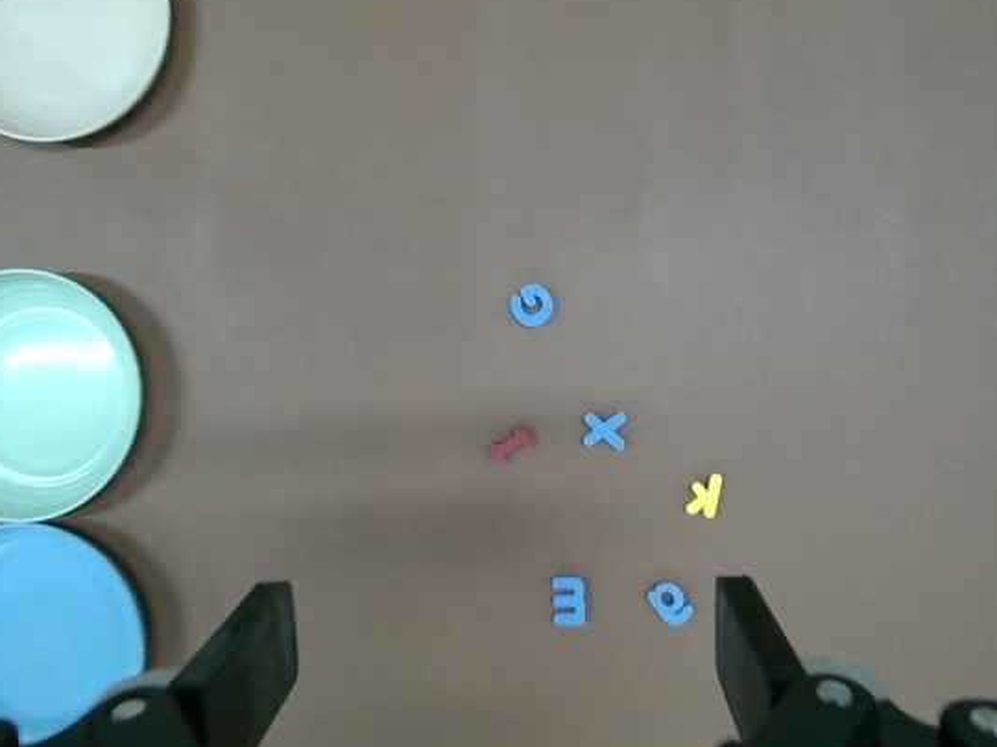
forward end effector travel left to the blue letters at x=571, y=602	35.9 cm
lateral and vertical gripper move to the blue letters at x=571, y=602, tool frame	2.7 cm right, then 19.1 cm down
